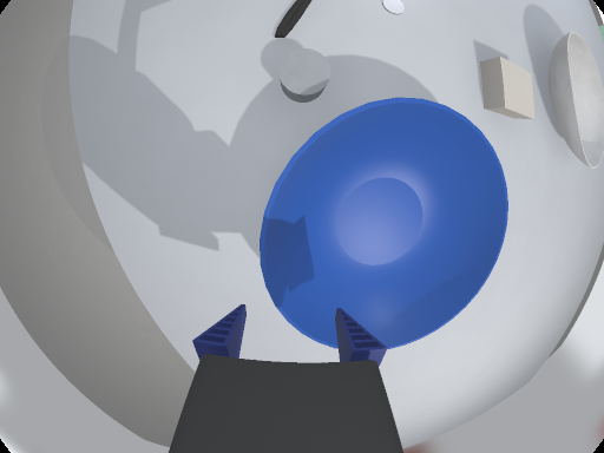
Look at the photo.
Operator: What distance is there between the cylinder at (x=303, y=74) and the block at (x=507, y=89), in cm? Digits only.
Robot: 18.3
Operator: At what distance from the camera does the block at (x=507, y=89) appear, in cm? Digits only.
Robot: 11.8
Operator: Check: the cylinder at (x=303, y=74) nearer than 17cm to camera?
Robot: yes
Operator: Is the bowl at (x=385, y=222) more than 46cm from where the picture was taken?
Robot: no
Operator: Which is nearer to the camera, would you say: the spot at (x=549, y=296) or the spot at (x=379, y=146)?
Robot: spot at (x=379, y=146)
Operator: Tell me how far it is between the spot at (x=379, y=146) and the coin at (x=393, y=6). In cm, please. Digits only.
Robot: 13.4
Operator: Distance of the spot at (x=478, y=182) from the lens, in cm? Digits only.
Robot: 14.0
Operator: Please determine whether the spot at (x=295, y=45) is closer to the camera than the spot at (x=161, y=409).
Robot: yes
